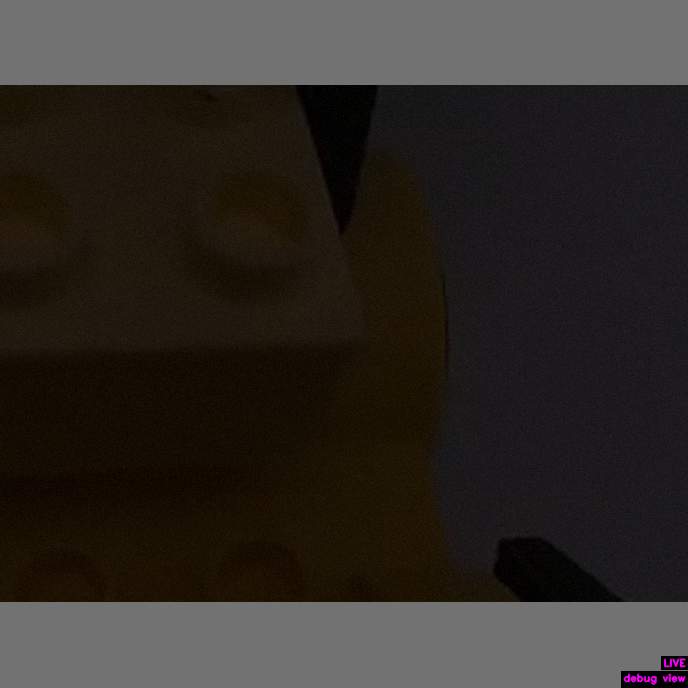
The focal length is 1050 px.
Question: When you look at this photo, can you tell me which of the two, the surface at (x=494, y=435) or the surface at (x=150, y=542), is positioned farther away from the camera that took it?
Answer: The surface at (x=494, y=435) sits farther back.

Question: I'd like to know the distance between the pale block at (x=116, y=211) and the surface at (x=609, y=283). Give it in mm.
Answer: About 85 millimetres, straight-line.

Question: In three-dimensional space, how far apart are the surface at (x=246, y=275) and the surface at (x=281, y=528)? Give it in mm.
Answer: approx 25 millimetres

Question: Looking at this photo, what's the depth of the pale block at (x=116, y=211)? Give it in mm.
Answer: About 76 millimetres from the camera.

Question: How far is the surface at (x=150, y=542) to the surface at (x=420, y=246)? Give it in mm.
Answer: They're about 37 millimetres apart.

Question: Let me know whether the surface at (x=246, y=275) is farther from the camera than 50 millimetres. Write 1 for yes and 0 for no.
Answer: 1

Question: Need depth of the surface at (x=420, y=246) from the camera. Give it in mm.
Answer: Its depth is about 100 millimetres.

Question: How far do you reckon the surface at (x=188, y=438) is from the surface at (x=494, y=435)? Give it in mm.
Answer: I get 55 millimetres.

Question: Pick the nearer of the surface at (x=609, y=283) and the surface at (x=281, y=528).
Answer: The nearer one is the surface at (x=281, y=528).

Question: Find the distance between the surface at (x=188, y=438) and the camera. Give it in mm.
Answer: About 81 millimetres.

